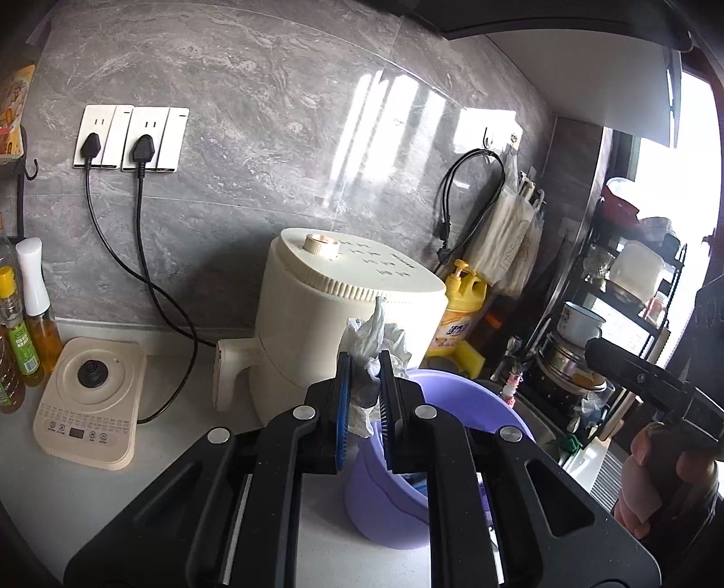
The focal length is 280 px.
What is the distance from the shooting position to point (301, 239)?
31.3cm

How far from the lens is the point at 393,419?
7.3 cm

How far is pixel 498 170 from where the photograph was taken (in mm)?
562

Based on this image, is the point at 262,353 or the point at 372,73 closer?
the point at 262,353

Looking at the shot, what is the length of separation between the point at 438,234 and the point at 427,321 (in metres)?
0.325

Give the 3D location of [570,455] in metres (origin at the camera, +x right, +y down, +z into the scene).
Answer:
(0.473, 0.374, 0.409)

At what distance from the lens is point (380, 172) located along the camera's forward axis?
17.37 inches

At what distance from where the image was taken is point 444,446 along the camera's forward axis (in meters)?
0.060

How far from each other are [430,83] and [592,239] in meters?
0.545

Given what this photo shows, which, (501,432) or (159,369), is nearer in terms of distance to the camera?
(501,432)

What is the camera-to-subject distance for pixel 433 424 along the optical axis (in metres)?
0.069

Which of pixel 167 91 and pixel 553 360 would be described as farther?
pixel 553 360

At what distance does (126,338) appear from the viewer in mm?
334

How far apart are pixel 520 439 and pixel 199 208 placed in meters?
0.416

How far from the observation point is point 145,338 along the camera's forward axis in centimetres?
35.5

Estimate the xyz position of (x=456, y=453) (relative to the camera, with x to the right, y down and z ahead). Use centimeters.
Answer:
(2.4, 4.0, 5.7)

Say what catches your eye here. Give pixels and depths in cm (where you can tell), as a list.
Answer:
- crumpled white tissue (378, 339)
- purple bucket (466, 403): 30.7 cm

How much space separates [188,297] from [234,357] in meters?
0.171
